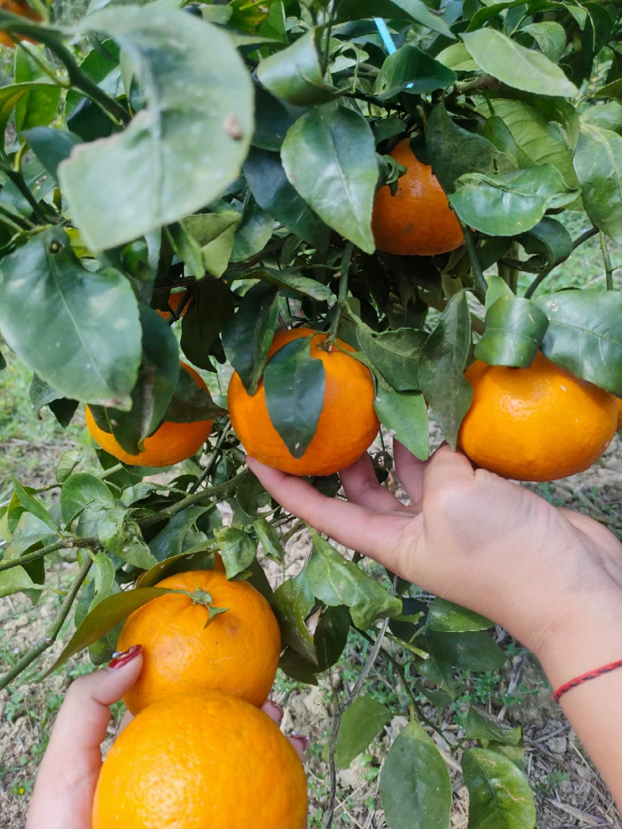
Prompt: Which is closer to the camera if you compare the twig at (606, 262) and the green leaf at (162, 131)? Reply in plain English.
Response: The green leaf sits closer.

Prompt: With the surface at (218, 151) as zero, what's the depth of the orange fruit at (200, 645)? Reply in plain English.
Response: Around 18.7 centimeters deeper.

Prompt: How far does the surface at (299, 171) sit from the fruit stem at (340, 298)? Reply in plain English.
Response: Estimated: 9.3 centimeters.

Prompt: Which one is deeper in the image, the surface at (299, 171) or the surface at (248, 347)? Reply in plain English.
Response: Looks like the surface at (248, 347).

